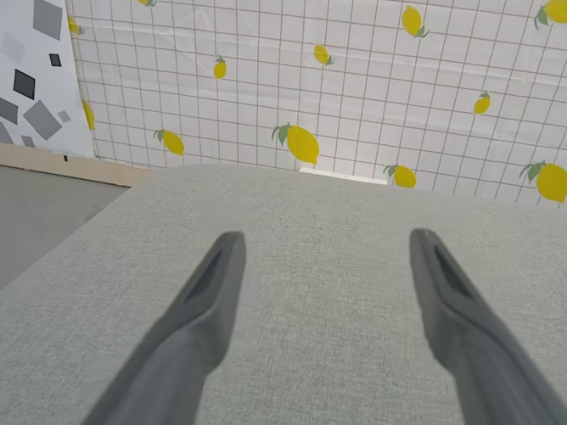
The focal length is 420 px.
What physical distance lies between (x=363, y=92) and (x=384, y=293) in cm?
69.1

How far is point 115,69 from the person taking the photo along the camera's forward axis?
999 millimetres

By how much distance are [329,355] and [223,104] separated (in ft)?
2.709

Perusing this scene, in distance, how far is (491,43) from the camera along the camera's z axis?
31.36 inches

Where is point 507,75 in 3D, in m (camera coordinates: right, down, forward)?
(0.460, -0.282, 0.818)

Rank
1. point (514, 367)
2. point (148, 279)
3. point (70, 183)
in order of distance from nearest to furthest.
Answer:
point (514, 367)
point (148, 279)
point (70, 183)

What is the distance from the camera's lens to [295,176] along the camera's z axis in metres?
0.487

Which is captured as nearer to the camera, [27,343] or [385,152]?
[27,343]

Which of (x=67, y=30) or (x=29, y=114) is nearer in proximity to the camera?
(x=67, y=30)

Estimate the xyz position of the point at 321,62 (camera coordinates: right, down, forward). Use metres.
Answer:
(0.082, -0.324, 0.888)

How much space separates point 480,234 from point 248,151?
2.387 feet

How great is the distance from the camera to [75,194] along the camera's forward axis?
3.764ft

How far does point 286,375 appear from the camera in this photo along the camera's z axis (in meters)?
0.239

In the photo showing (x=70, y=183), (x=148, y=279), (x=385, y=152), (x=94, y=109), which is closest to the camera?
(x=148, y=279)

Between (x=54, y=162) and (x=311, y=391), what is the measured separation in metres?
1.175

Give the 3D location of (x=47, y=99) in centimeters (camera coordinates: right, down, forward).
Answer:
(-59.9, -28.8, 108.4)

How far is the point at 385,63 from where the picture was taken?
85.9 centimetres

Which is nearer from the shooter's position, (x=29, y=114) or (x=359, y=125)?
(x=359, y=125)

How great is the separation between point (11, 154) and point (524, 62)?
4.356 ft

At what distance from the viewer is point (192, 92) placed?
984 mm

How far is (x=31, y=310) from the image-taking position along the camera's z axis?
0.966 ft

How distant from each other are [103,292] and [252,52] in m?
0.731

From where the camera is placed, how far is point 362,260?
33.1 cm
